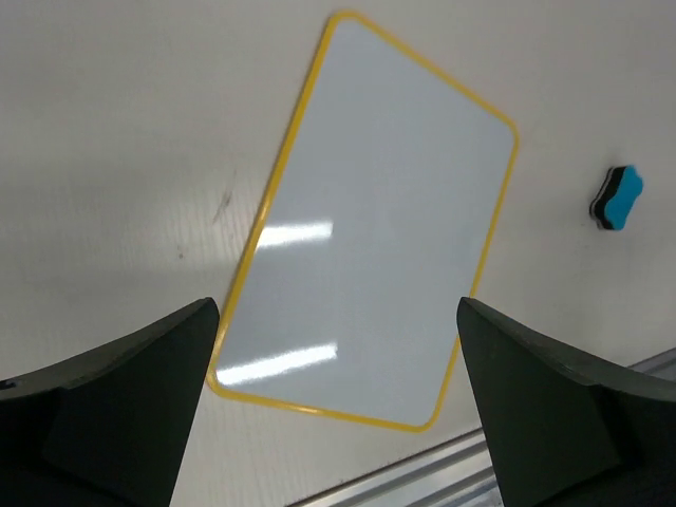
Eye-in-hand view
Prompt: What width must the gripper clear to close on the blue eraser at (620,190)? A rough figure will do.
Response: 4 cm

Prompt: longest dimension the blue eraser at (620,190)
A rough figure will do.
Response: 8 cm

Prompt: Need to know how long the whiteboard at (367,247) is before moving on. A rough figure will do.
Response: 30 cm

